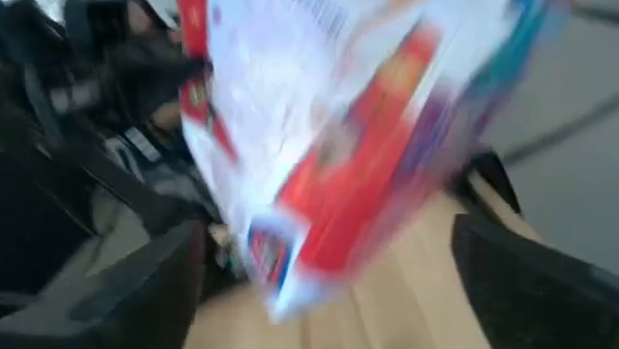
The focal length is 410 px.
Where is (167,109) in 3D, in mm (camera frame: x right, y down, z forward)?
(-124, -57, 350)

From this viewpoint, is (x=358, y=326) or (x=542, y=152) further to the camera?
(x=542, y=152)

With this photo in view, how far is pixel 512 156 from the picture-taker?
5.775ft

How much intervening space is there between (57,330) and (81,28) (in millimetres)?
388

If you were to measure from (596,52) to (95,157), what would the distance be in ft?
7.420

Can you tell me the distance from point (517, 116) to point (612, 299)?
211.0 centimetres

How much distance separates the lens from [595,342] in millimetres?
65

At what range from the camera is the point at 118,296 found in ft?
0.206

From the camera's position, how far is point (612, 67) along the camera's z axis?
1.862 m

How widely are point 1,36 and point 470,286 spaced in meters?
0.432

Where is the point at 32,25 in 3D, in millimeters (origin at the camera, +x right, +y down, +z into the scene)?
(-259, -139, 363)

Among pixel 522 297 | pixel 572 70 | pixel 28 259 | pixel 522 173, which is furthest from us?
pixel 28 259

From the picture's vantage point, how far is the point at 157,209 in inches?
22.78

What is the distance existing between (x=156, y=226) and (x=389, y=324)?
33.8 centimetres

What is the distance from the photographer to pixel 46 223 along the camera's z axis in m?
3.197

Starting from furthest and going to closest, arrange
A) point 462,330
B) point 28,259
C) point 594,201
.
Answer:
point 28,259 > point 594,201 > point 462,330

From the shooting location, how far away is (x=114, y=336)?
2.33 inches

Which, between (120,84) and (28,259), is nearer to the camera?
(120,84)

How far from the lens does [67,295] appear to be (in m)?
0.062

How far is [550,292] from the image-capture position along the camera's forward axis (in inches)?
2.88

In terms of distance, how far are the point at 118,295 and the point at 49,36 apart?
0.411m

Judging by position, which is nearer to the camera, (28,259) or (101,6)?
(101,6)

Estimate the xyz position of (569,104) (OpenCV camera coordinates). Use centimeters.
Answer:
(112.5, -30.6, 182.1)
